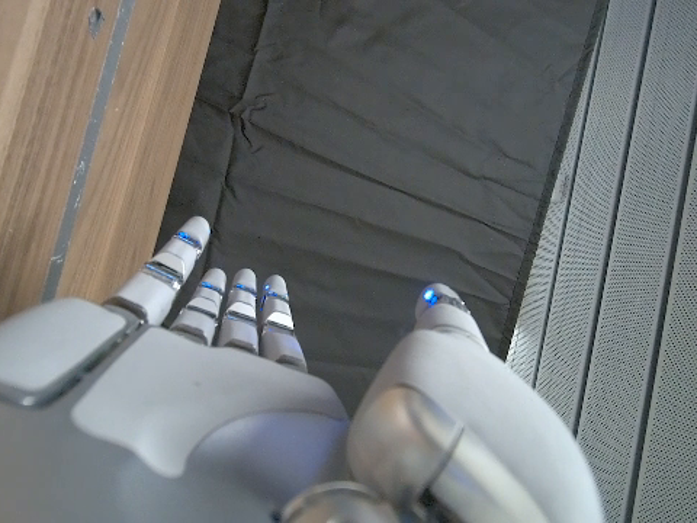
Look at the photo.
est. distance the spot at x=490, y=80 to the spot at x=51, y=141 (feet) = 2.9
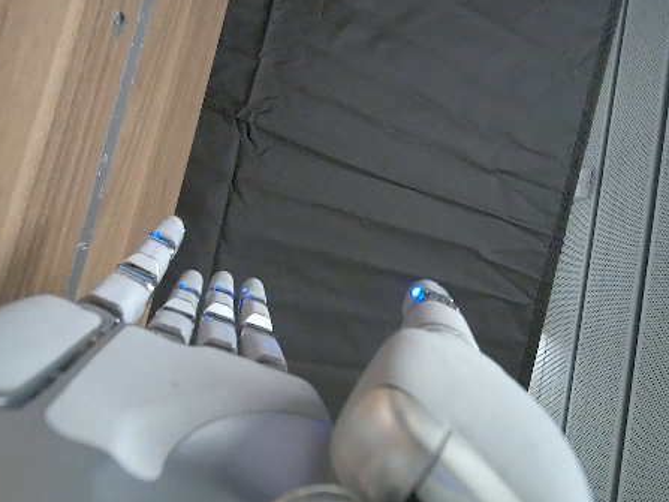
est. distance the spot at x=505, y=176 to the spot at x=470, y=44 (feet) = 0.9
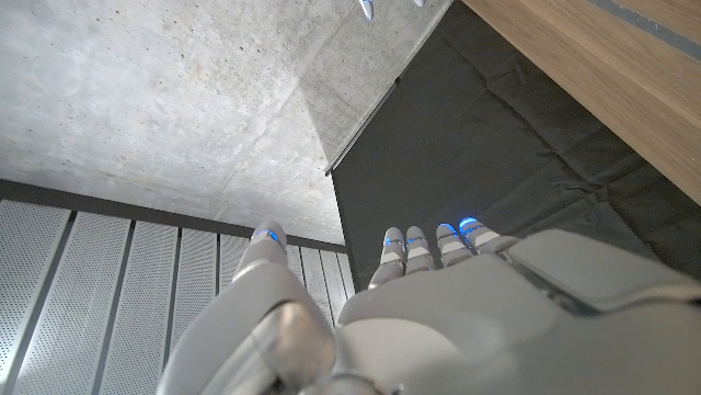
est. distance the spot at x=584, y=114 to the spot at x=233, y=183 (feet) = 4.5
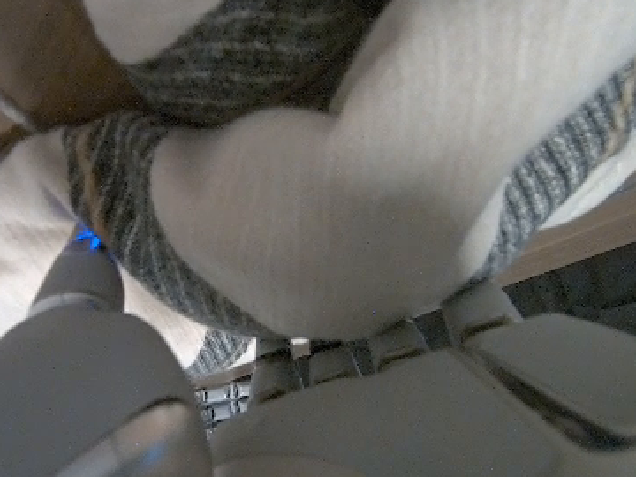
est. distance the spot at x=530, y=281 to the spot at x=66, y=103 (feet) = 2.4
